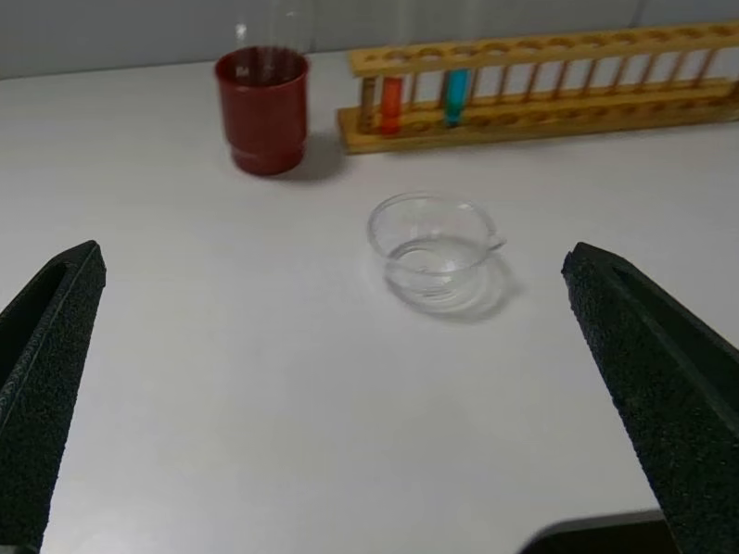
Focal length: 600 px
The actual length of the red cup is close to 11 centimetres.
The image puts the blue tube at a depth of 54 centimetres.
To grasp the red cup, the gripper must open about 7 centimetres.
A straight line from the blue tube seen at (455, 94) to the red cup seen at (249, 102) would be 19 centimetres long.
